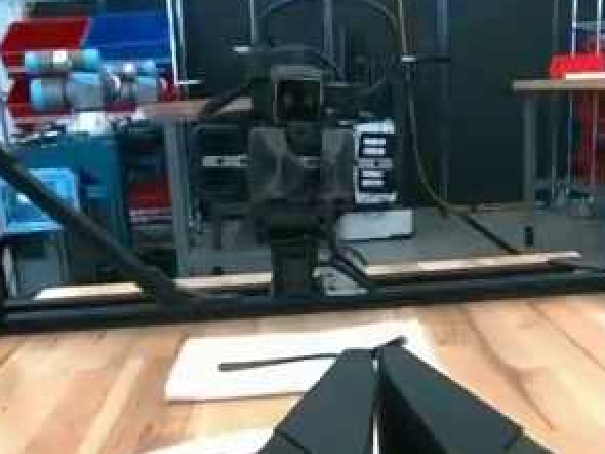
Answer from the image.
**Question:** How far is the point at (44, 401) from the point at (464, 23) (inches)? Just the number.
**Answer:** 170.1

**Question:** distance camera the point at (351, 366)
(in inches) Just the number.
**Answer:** 3.7

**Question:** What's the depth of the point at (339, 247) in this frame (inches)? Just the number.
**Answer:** 32.4

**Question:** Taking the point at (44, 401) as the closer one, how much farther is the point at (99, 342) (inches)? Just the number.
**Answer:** 5.2

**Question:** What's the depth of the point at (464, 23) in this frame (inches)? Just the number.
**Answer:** 174.2

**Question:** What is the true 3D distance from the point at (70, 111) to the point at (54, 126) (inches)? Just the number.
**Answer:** 3.5

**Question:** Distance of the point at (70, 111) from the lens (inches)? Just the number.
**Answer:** 107.2

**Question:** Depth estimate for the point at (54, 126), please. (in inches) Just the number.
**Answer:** 107.1

